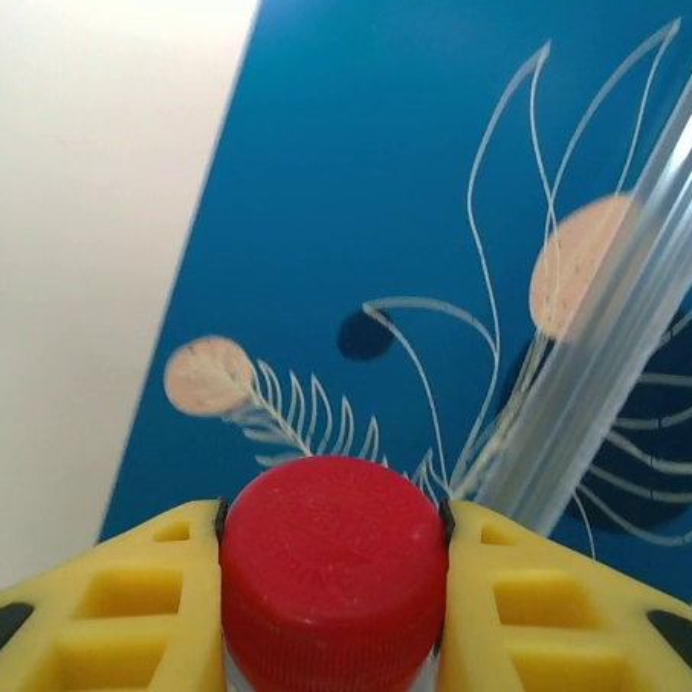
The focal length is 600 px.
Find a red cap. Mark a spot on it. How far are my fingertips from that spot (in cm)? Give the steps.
Where the fingertips would meet: pixel (335, 540), depth: about 9.4 cm
Red cap: pixel (335, 561), depth: about 7.4 cm
Ahead = object depth - fingertip depth = 7.4 - 9.4 = -2.0 cm
Right of the fingertips: about 0.0 cm
Down from the fingertips: about -0.5 cm
Distance = sqrt(ahead^2 + right^2 + down^2) = sqrt((-2.0)^2 + 0.0^2 + (-0.5)^2) = 2.1 cm
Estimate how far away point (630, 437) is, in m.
0.374
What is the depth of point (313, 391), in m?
0.362
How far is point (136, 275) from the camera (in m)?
0.304
